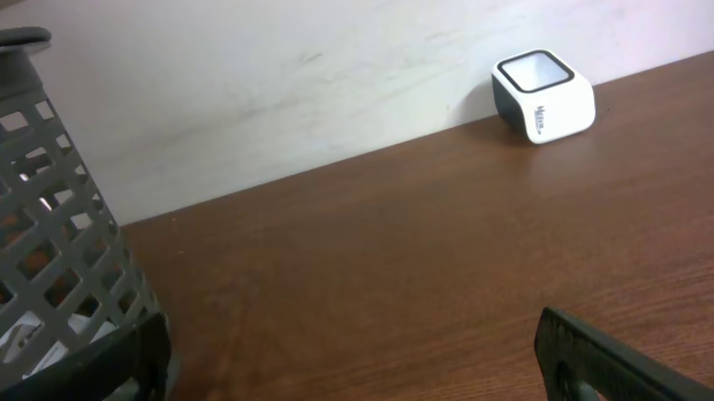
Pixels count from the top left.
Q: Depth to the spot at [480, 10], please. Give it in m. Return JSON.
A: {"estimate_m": 0.535}
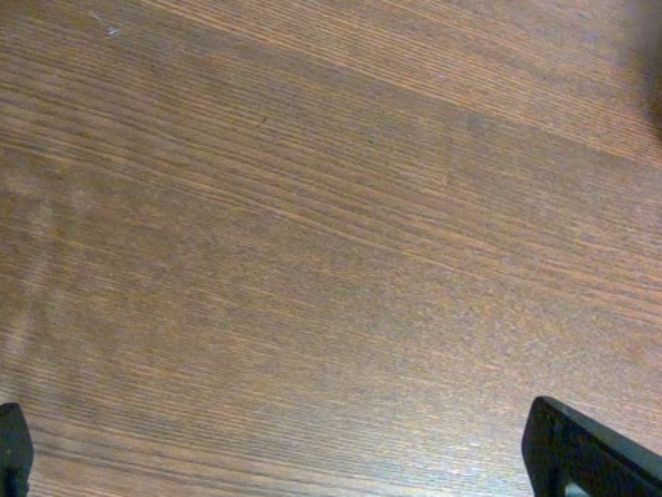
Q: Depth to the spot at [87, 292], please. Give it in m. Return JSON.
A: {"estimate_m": 0.276}
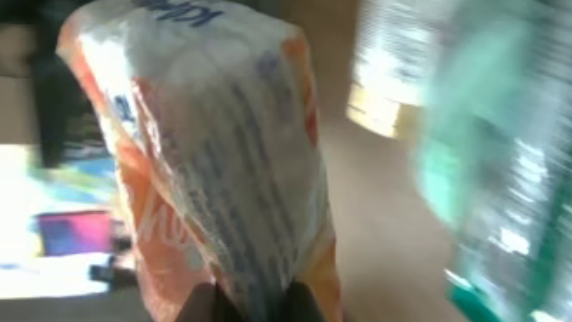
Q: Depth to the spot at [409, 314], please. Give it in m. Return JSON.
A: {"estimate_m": 0.419}
